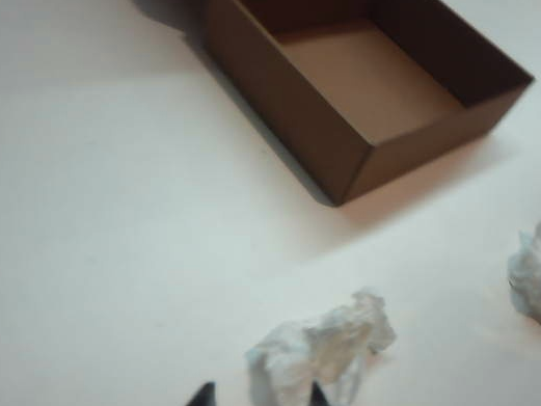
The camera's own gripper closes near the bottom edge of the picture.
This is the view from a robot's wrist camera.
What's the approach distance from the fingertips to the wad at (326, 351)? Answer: around 10.9 cm
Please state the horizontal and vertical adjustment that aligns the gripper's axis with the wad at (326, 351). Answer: right 1.7 cm / down 9.7 cm
